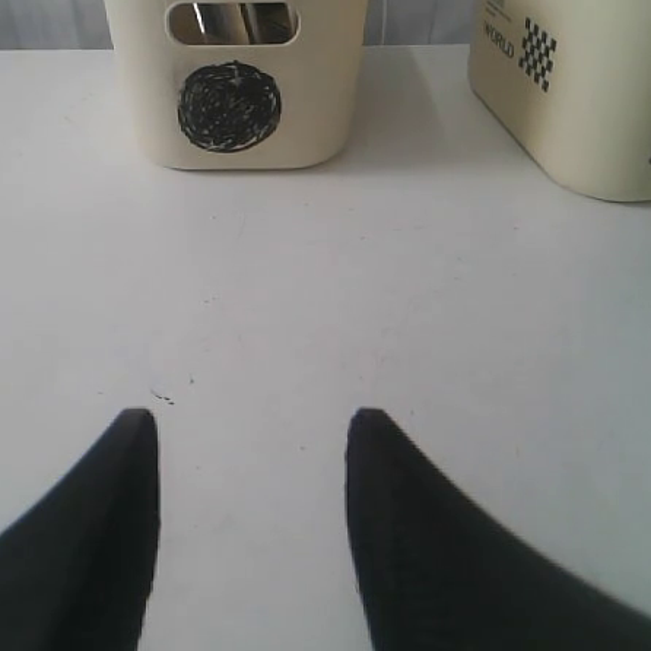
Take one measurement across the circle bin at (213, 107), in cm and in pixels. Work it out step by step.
Real size: about 15.6 cm
Opposite edges: (116, 59), (359, 59)
Size in the image = 359 - 116 = 243 px
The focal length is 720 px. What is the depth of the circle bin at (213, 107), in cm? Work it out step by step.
Depth = focal length * real size / size in the image = 720 * 15.6 / 243 = 46.2 cm
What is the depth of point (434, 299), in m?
0.386
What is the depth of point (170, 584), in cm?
25.9
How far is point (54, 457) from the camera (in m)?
0.306
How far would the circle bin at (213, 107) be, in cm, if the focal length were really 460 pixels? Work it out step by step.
Depth = focal length * real size / size in the image = 460 * 15.6 / 243 = 29.5 cm
